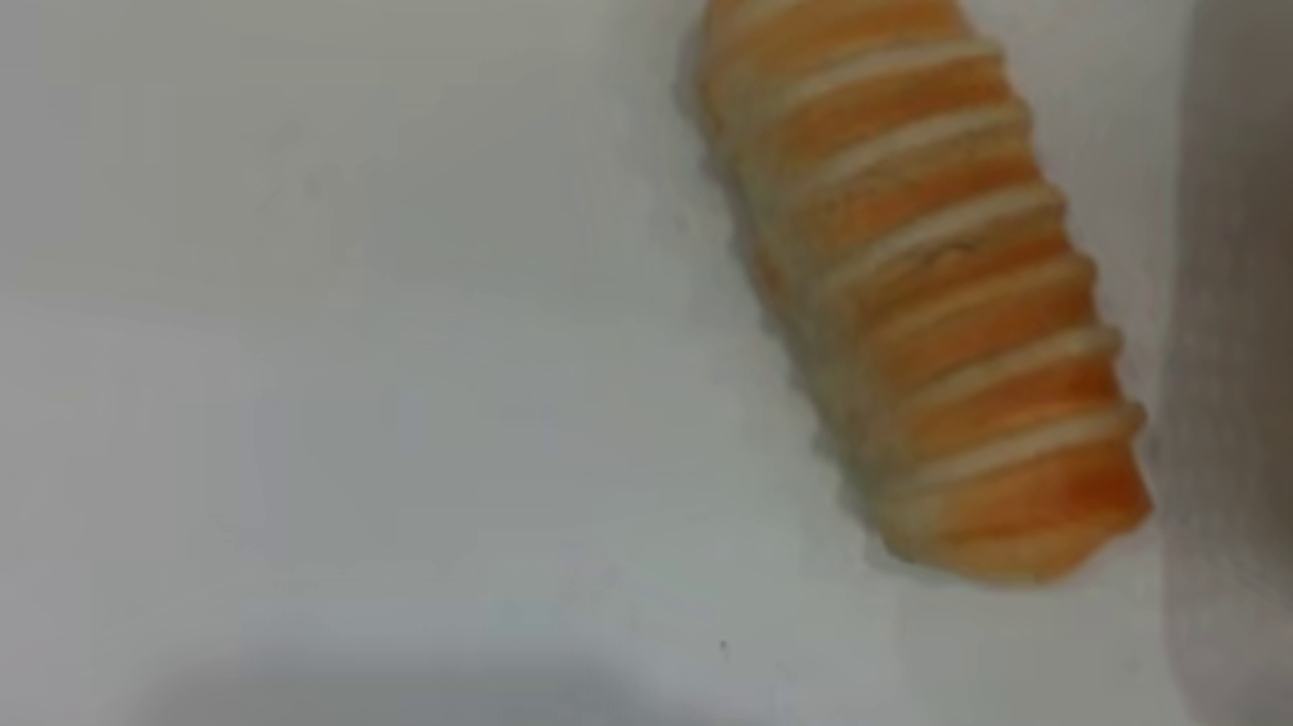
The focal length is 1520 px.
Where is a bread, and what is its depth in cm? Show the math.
Pixel: (923, 279)
Opposite edges: (771, 310), (1055, 190)
Size in the image = sqrt((1055 - 771)^2 + (310 - 190)^2) = 308 px
Real size: about 6.4 cm
Depth = focal length * real size / size in the image = 1520 * 6.4 / 308 = 31.6 cm
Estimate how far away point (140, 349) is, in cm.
30.6
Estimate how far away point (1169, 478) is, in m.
0.348
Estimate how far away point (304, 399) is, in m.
0.311
